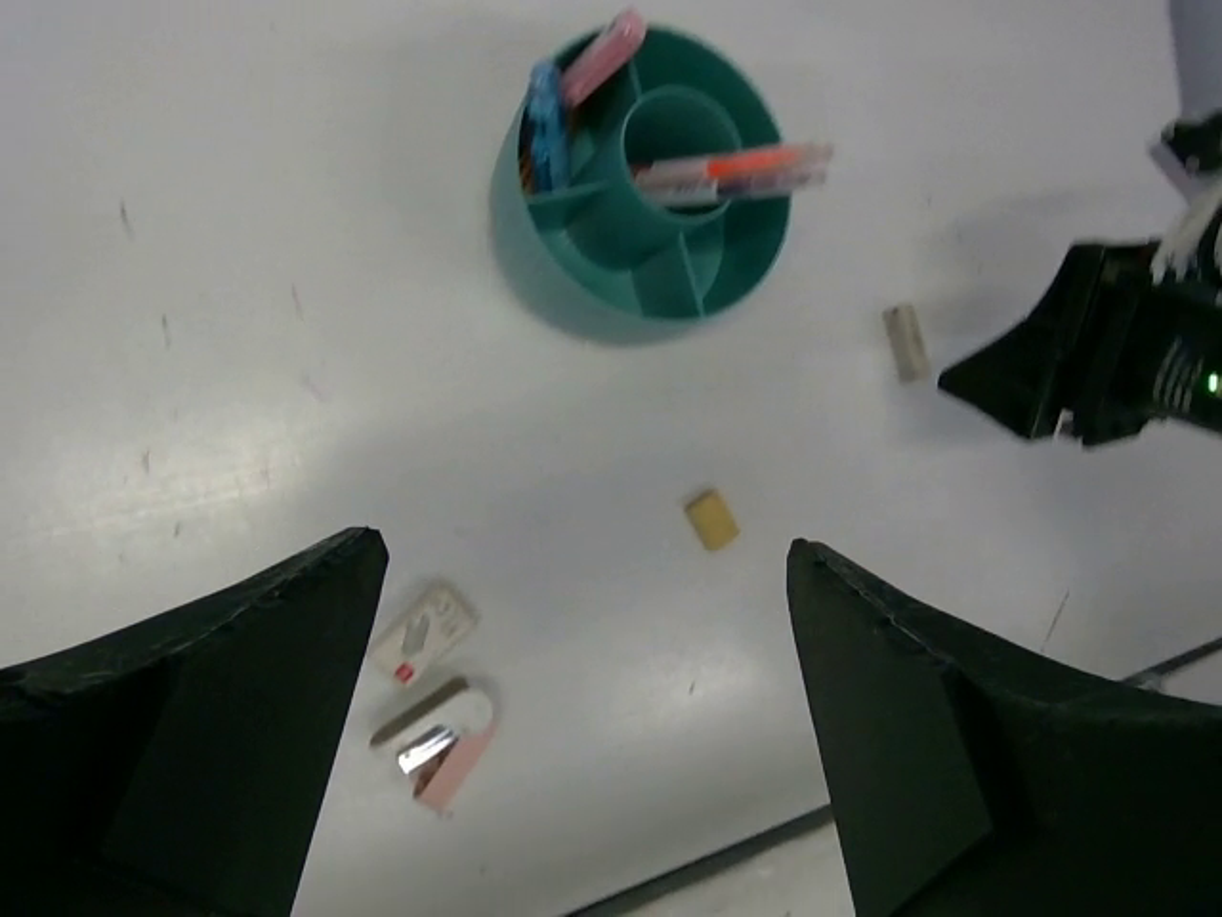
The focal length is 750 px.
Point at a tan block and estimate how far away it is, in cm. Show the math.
Location: (709, 520)
Opposite edges: (698, 493), (724, 546)
Size in the image = sqrt((724 - 698)^2 + (546 - 493)^2) = 59 px
Actual size: about 3.7 cm
Depth = focal length * actual size / size in the image = 750 * 3.7 / 59 = 47.0 cm
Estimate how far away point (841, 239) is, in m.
0.517
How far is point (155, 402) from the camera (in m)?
0.376
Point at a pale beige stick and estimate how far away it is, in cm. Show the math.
Location: (907, 341)
Opposite edges: (897, 306), (915, 381)
Size in the image = sqrt((915 - 897)^2 + (381 - 306)^2) = 77 px
Actual size: about 5.4 cm
Depth = focal length * actual size / size in the image = 750 * 5.4 / 77 = 52.6 cm
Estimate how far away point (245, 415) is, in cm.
39.0
